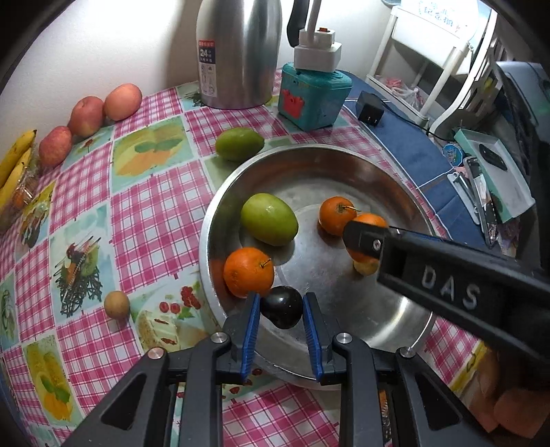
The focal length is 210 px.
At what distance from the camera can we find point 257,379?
148 millimetres

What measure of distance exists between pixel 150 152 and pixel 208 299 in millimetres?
215

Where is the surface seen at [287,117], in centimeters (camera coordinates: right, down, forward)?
(1.2, -18.5, 27.3)

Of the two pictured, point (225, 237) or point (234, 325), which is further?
point (225, 237)

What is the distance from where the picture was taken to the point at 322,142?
267 millimetres

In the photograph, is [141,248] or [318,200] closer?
[141,248]

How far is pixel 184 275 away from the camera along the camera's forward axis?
17.4 cm

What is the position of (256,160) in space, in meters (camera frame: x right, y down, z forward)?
(-0.021, -0.078, 0.192)

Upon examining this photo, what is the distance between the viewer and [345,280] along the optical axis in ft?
0.632

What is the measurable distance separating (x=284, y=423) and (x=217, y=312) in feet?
0.378

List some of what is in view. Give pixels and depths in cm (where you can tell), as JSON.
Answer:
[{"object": "green fruit", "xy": [268, 219], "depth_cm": 16.8}, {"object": "dark plum", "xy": [282, 307], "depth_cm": 11.1}, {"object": "small yellow fruit", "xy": [366, 268], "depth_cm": 17.9}, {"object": "steel thermos", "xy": [237, 51]}, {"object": "small brown fruit", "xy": [117, 304], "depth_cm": 13.5}, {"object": "teal box", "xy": [314, 98], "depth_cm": 21.6}]

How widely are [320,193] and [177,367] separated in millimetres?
211

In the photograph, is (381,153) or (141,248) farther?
(381,153)

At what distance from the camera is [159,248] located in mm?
180

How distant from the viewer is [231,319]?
9.2cm

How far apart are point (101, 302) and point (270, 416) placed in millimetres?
192

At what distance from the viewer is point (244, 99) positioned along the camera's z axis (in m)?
0.266

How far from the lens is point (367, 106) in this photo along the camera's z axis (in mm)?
279
